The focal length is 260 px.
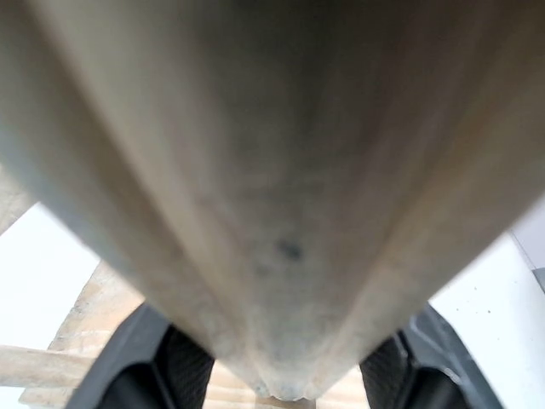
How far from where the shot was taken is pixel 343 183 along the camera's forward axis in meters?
0.04

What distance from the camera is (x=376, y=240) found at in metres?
0.04

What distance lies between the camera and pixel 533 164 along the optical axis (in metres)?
0.04

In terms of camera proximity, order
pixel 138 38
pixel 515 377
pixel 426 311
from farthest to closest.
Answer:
pixel 515 377 > pixel 426 311 > pixel 138 38

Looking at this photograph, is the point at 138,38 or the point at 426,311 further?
the point at 426,311

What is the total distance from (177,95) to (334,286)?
0.04 meters

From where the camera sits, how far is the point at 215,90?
3.3 cm

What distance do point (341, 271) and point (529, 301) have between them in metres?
0.23

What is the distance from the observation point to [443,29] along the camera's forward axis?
0.03 m

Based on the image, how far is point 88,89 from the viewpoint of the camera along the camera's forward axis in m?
0.03

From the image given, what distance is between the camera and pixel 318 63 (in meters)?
0.03

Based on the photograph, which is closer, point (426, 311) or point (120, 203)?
point (120, 203)

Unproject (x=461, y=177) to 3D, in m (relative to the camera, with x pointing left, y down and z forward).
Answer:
(-0.027, -0.007, 0.038)

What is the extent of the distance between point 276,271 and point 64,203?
0.04m

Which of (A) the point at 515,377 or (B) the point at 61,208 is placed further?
(A) the point at 515,377

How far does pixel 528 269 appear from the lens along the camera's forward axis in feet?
0.69

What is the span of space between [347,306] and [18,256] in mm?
337

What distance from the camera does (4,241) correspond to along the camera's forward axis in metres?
0.27

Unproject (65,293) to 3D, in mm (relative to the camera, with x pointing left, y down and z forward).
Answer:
(161, 51, 192)

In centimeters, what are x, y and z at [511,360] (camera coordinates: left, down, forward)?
(-15.5, 9.1, 17.0)

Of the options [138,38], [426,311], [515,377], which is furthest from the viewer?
[515,377]

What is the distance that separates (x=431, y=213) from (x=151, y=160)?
0.04 m

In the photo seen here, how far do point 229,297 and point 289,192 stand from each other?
29mm
